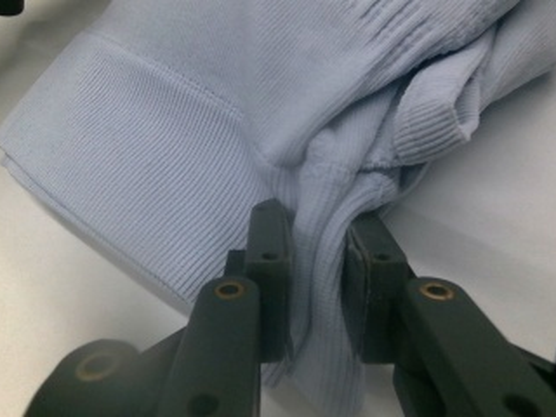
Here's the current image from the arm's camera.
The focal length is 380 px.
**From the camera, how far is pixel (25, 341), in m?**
0.125 metres

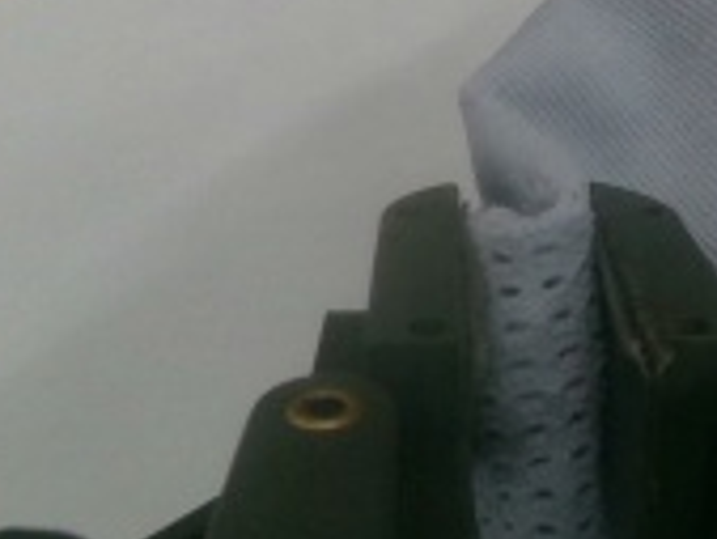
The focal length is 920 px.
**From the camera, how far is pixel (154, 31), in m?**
0.224 metres

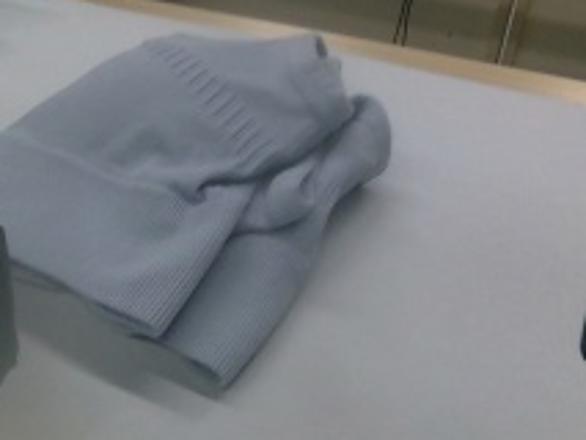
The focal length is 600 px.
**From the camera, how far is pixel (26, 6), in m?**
0.509 metres

